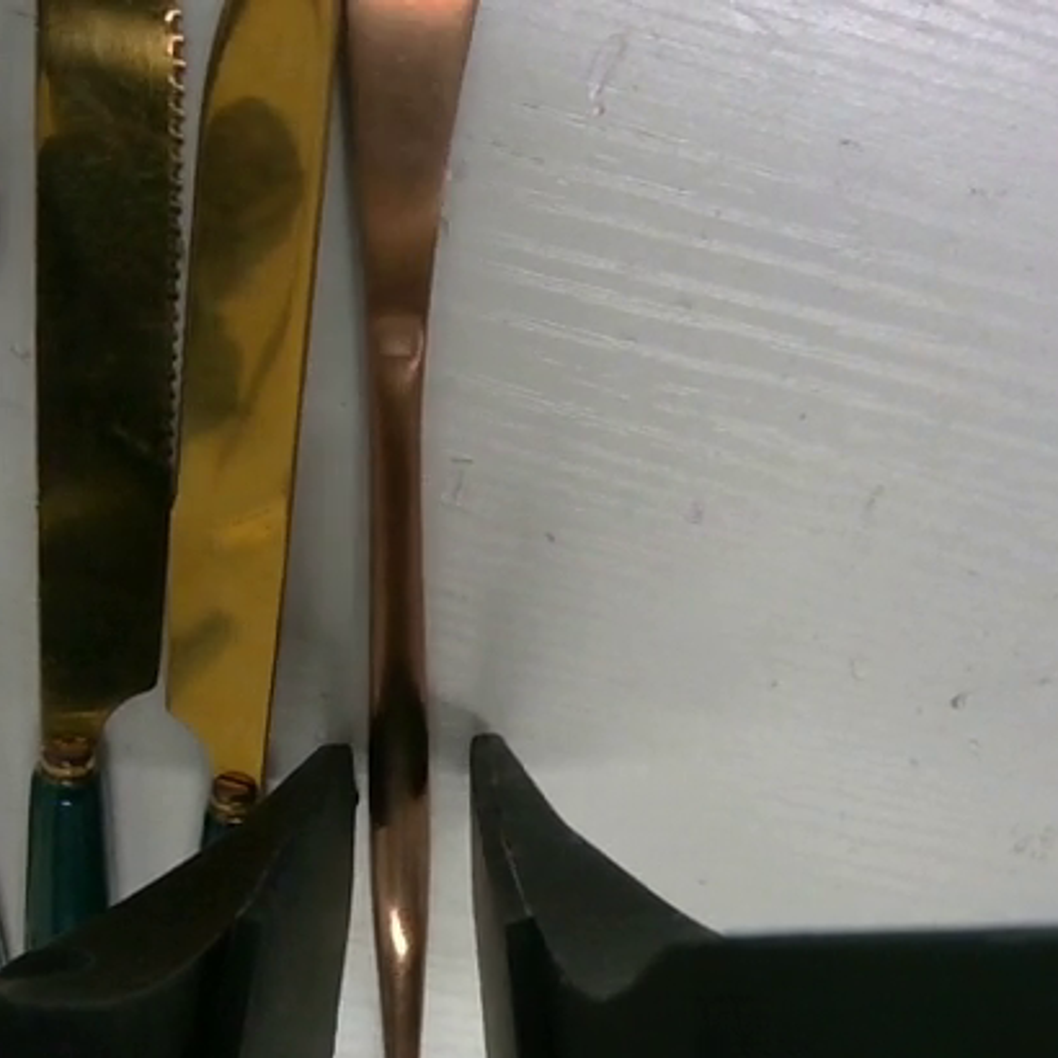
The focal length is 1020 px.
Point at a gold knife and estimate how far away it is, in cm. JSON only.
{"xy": [261, 174], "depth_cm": 11.0}
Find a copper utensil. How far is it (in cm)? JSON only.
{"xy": [409, 45], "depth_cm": 10.4}
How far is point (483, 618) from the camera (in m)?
0.140
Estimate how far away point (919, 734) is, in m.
0.152
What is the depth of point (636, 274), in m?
0.118
